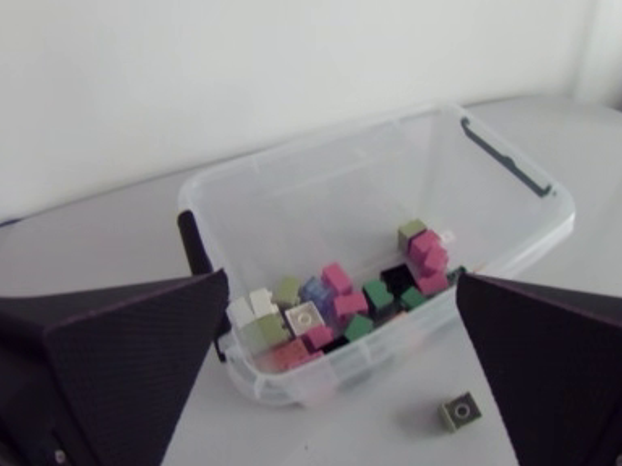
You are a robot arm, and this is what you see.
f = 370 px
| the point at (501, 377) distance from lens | 7.7 centimetres |
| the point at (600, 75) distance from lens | 72.2 centimetres |
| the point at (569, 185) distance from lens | 49.2 centimetres |
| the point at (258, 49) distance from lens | 47.9 centimetres |
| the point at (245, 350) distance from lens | 20.1 centimetres |
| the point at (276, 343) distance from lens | 34.8 centimetres |
